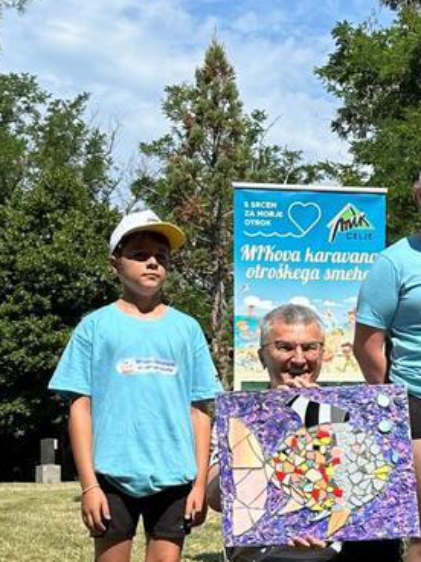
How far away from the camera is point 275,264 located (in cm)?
895

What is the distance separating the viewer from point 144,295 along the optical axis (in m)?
4.30

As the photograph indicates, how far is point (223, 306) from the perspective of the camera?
3373cm

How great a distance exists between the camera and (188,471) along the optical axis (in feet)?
13.6

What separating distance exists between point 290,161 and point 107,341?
3752 cm

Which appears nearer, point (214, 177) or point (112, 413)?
point (112, 413)

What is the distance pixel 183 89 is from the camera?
34.7 metres

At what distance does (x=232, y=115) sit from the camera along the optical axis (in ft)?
114

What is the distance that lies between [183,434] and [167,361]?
27 centimetres

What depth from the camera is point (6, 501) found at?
56.2 feet

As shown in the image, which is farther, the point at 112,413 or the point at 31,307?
the point at 31,307

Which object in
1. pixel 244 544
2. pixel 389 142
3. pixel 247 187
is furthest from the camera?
pixel 389 142

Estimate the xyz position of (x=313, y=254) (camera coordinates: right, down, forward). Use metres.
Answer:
(0.77, -0.19, 9.00)

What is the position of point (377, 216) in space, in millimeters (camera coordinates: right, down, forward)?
(1282, -490, 9208)

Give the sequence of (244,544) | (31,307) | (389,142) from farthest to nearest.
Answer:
(31,307) → (389,142) → (244,544)

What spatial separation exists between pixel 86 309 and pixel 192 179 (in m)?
5.06

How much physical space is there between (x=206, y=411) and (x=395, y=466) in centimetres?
79

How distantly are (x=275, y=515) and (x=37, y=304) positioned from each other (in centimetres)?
2793

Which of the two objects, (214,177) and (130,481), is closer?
(130,481)

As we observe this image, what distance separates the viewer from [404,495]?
390 cm

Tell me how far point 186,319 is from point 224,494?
79 cm

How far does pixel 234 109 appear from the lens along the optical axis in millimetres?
34813

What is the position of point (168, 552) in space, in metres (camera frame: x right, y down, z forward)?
(-0.15, 0.96, 4.14)
